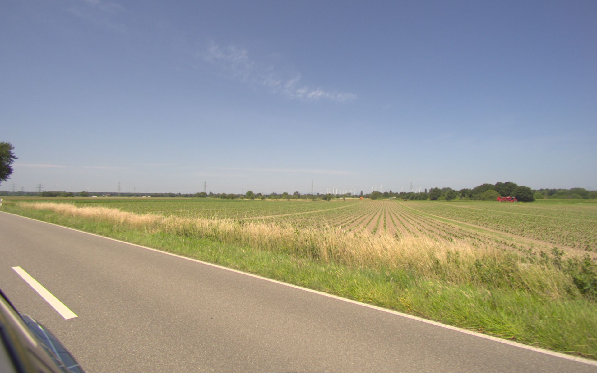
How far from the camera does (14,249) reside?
8383 millimetres

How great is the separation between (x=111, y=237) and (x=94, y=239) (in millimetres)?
633

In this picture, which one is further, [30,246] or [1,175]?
[1,175]

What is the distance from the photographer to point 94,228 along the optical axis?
1292cm

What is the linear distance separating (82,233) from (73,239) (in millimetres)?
2035

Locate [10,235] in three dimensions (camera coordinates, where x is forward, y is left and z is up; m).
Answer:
(11.39, 10.42, -1.78)

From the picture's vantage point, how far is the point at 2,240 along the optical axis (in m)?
10.2

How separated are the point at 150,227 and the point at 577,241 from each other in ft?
75.0

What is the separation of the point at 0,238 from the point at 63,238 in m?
2.10

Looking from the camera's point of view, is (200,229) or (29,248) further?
(200,229)

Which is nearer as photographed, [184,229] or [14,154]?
[184,229]

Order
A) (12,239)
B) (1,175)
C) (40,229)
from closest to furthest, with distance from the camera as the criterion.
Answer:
(12,239)
(40,229)
(1,175)

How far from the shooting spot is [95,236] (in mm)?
11520

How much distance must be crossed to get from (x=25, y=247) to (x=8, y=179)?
69129 millimetres

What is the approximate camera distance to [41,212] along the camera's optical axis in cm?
2269

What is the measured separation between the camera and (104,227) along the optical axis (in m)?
13.5

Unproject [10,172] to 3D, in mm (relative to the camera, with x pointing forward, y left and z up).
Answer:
(62226, 56794, 2454)

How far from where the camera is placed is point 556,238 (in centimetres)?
1830

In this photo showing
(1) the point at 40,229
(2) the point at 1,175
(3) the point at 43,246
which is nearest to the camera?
(3) the point at 43,246

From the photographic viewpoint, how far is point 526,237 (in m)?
19.8

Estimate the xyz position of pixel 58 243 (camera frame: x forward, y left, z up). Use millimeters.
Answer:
(9506, 7215, -1741)

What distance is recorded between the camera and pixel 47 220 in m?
17.6

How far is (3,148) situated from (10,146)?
3.93ft
